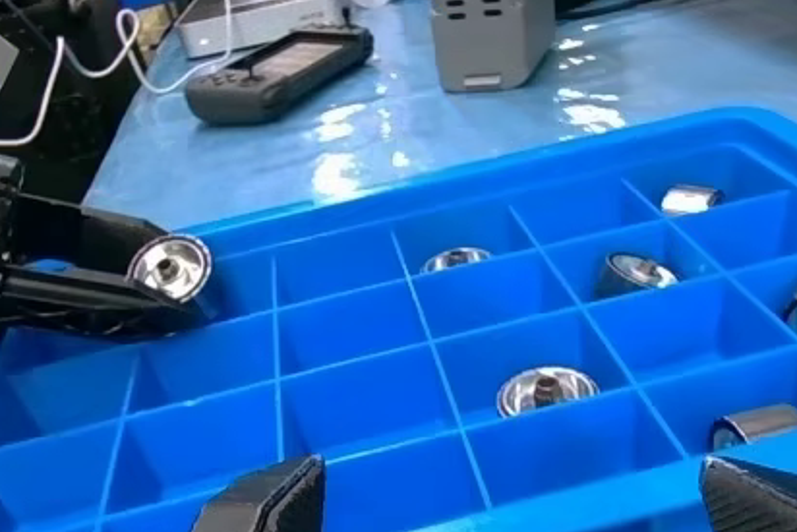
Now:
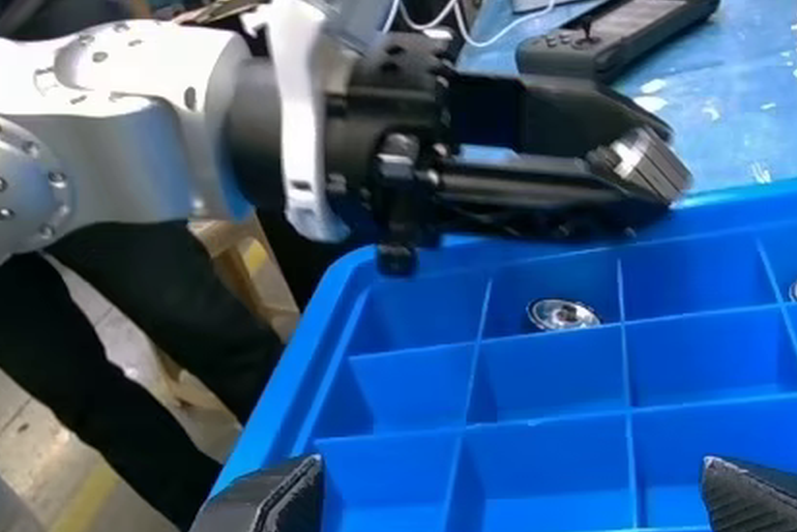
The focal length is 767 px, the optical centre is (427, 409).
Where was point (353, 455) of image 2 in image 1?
[11, 460]
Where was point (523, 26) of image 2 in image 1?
[200, 70]
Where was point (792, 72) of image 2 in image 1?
[437, 103]
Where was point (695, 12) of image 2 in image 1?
[351, 56]
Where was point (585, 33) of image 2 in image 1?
[249, 73]
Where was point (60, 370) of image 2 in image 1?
out of view
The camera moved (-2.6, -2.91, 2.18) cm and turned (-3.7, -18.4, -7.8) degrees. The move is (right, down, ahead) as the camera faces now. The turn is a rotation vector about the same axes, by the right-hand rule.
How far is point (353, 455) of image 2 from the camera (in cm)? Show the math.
In image 1: (11, 460)
Lens distortion: small
Without the rotation = (11, 460) rotated by (3.7, 18.4, 7.8) degrees = (291, 372)
Parallax in y = 372 - 455 = -83 px
Pixels from centre = 372 - 409 = -37 px
Depth = (focal length · move down - pixels from centre · move ahead) / parallax = (767 · (-2.91) - (-37) · 2.18) / (-83) = (-2231.97 - (-80.66)) / (-83) = -2151.31 / (-83) = 25.9 cm
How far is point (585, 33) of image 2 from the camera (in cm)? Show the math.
In image 1: (249, 73)
Lens distortion: small
Without the rotation = (249, 73) rotated by (3.7, 18.4, 7.8) degrees = (548, 12)
Parallax in x = 548 - 585 = -37 px
Pixels from centre = 548 - 427 = 121 px
Depth = (focal length · move right - pixels from centre · move ahead) / parallax = (767 · (-2.6) - 121 · 2.18) / (-37) = (-1994.2 - 263.78) / (-37) = -2257.98 / (-37) = 61.0 cm
